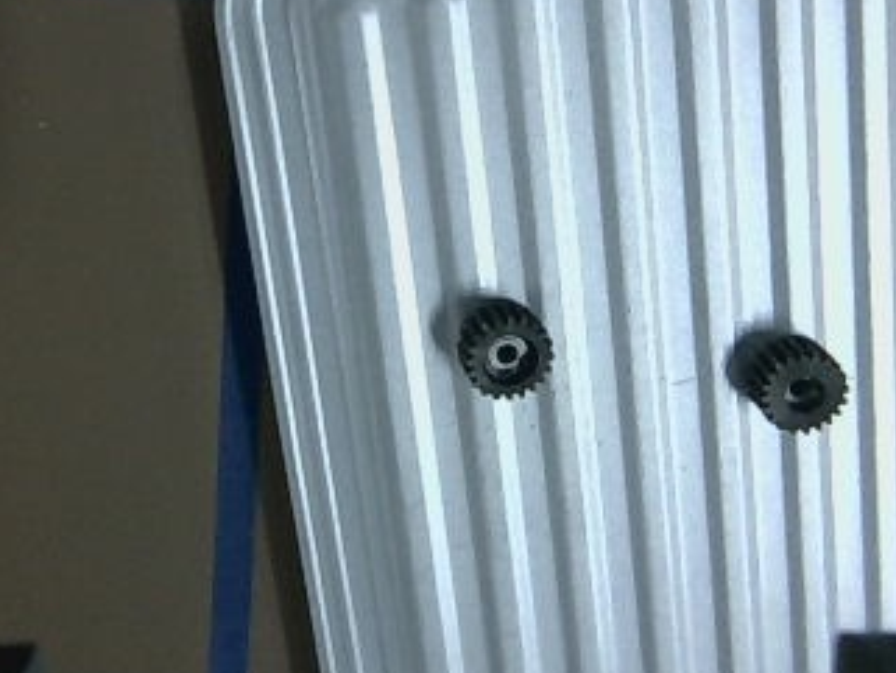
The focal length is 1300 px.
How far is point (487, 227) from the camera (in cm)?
30.5
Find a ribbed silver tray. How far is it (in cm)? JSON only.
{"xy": [693, 87], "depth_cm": 30.0}
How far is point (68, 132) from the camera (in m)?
0.295
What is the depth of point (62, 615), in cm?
32.7
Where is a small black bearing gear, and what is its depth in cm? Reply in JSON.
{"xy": [506, 347], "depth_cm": 31.0}
